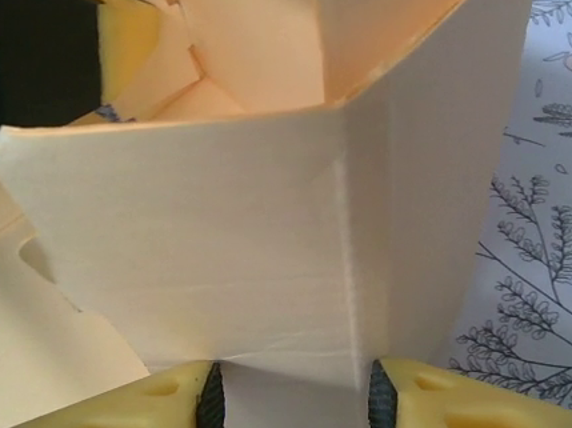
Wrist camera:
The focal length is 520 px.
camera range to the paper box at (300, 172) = 6.4 cm
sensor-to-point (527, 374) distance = 14.4 cm
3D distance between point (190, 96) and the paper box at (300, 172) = 17.2 cm
